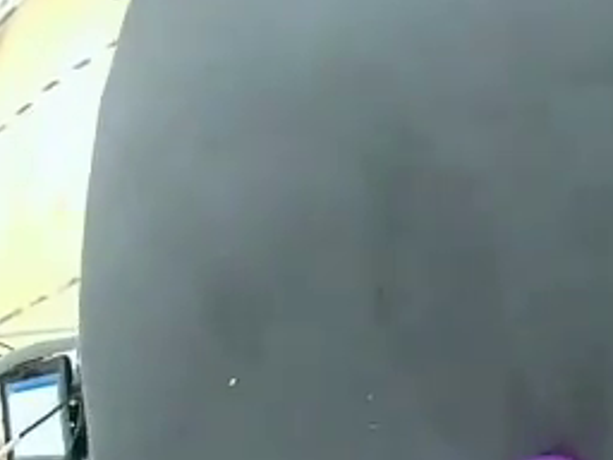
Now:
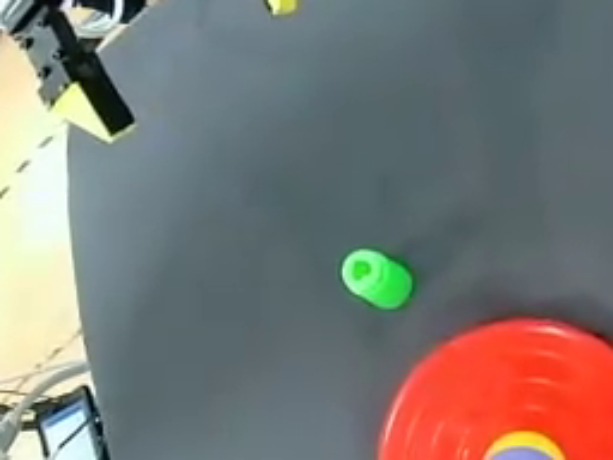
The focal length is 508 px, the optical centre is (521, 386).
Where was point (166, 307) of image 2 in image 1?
[260, 314]
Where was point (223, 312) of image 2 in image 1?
[405, 362]
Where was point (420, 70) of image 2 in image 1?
out of view
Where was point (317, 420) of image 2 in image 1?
out of view
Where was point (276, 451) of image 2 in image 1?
out of view
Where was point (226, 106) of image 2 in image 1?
out of view
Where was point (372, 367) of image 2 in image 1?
out of view
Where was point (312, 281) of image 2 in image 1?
out of view
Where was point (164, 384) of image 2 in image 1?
out of view
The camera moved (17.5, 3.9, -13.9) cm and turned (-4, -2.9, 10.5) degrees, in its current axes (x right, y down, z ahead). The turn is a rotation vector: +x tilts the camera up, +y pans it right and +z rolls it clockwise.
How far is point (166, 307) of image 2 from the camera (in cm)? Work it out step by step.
Same point in image 1: (260, 314)
Lens distortion: too large to triangulate
Depth: about 31.1 cm
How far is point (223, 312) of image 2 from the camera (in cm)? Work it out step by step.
Same point in image 1: (405, 362)
Lens distortion: too large to triangulate
Depth: about 30.8 cm
